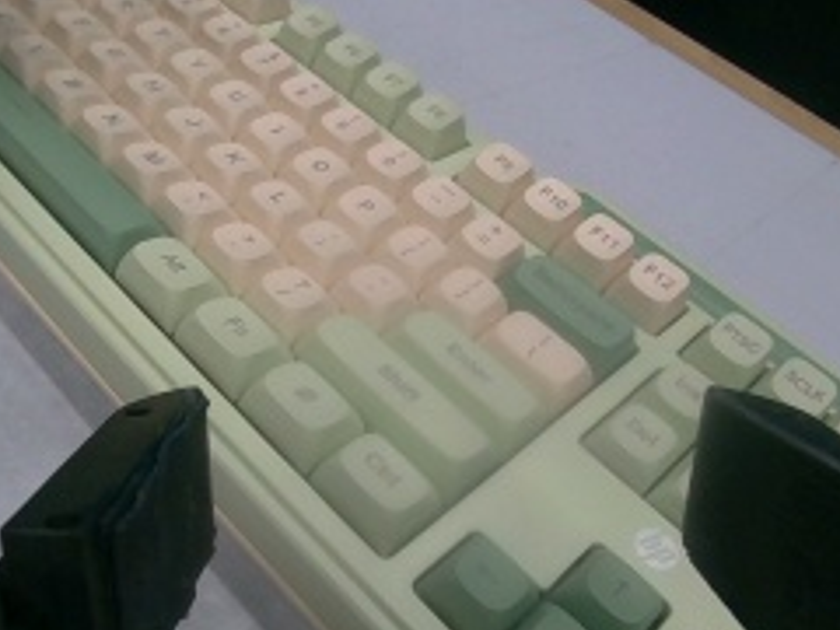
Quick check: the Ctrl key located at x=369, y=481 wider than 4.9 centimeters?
No.
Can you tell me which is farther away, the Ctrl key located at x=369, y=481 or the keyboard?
The keyboard.
